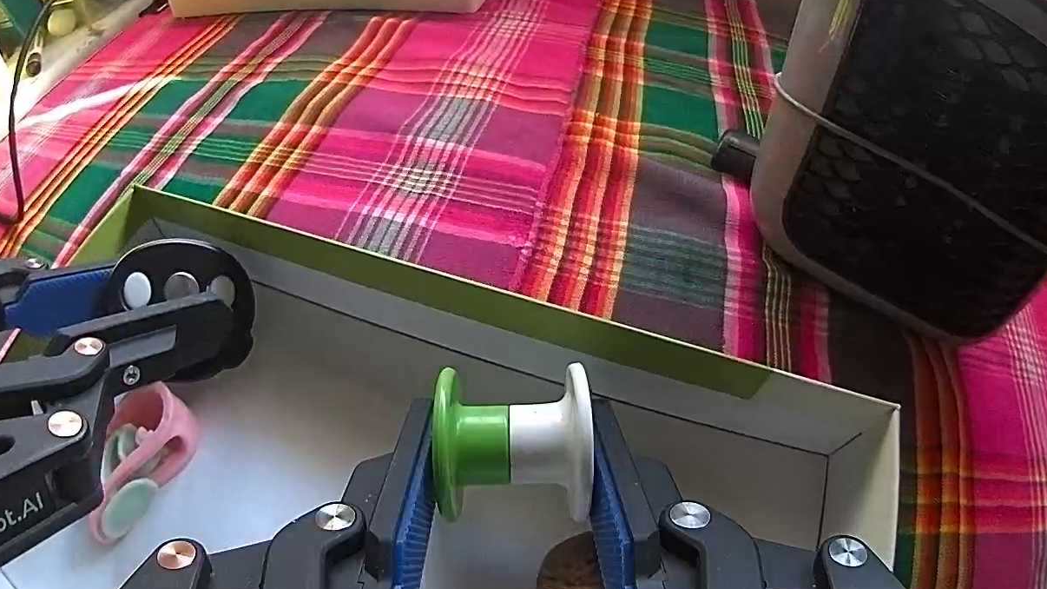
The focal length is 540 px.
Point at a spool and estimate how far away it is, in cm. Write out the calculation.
Location: (482, 444)
Endpoints: (432, 442), (594, 442)
Span in the image = 594 - 432 = 162 px
Physical span ≈ 3.0 cm
Depth = focal length · physical span / span in the image = 540 · 3.0 / 162 = 10.0 cm
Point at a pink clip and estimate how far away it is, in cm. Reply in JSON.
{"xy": [163, 452], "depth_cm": 12.1}
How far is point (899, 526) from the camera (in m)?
0.116
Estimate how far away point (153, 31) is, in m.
0.313
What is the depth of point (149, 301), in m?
0.130
